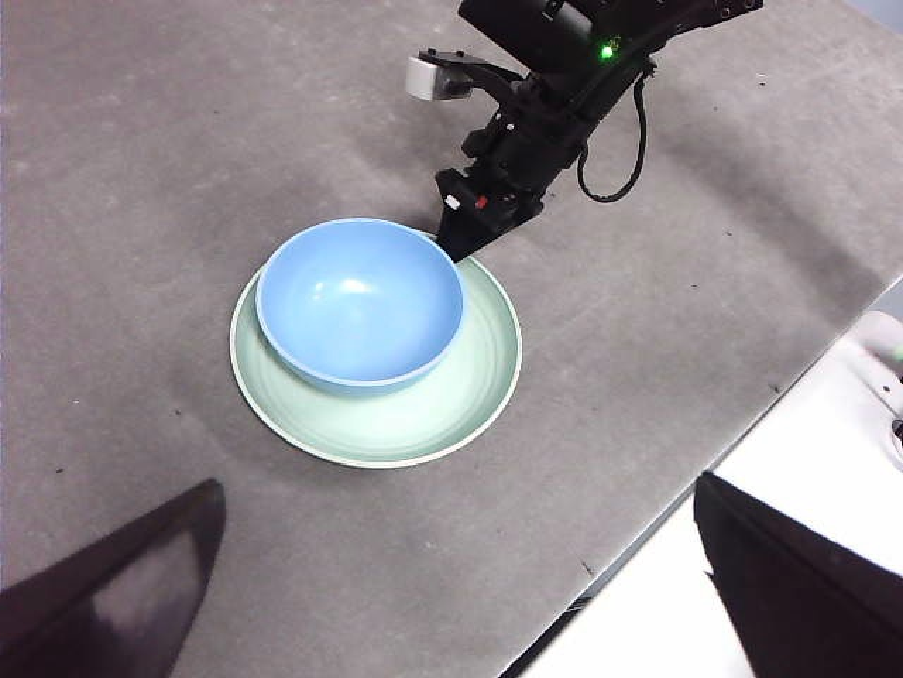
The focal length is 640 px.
required lateral move for the bowl located at [360, 301]: left
the bowl located at [360, 301] forward distance from tips along the approach axis (centimetres): 35.8
